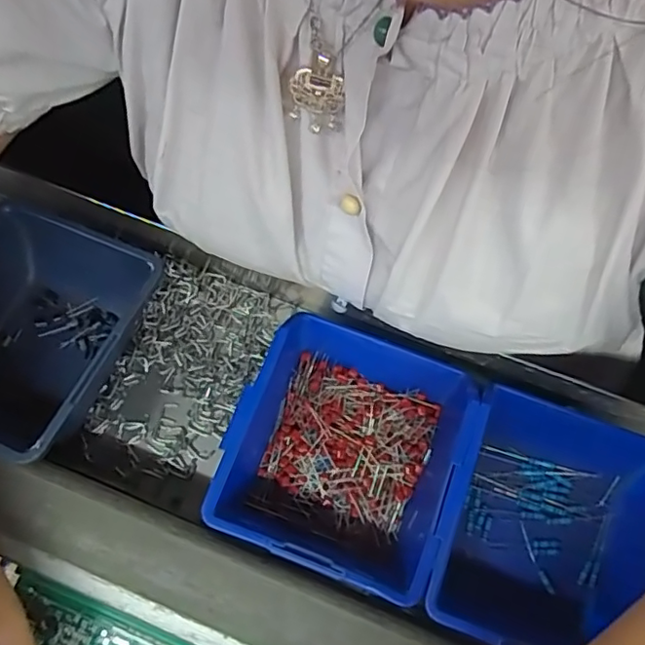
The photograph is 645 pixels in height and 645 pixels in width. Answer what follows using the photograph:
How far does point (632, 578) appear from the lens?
338 millimetres

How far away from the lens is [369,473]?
1.145 ft

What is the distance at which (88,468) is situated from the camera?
1.178 feet

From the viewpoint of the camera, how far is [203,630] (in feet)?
0.934

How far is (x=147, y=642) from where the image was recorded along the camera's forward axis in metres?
0.290

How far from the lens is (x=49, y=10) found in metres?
0.244

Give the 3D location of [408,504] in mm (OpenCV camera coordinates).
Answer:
(52, 109, 347)

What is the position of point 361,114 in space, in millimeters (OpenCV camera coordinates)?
(15, -79, 220)

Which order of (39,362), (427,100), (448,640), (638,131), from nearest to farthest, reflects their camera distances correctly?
(638,131) → (427,100) → (448,640) → (39,362)

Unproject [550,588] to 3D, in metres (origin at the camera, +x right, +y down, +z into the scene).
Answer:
(0.133, 0.156, 0.339)

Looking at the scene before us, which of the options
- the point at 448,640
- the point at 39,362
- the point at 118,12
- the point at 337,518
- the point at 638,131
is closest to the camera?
the point at 638,131

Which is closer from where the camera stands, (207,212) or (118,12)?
(118,12)

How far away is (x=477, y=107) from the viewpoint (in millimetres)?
205

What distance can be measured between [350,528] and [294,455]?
0.177ft

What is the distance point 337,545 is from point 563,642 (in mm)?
138

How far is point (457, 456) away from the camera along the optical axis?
30.7 cm

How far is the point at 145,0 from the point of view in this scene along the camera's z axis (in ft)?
0.739

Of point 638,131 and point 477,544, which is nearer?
point 638,131

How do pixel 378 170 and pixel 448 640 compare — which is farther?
pixel 448 640

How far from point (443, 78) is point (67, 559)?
0.923ft

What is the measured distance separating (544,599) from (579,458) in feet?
0.285

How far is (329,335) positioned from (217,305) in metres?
0.088

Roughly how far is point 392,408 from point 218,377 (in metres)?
0.114
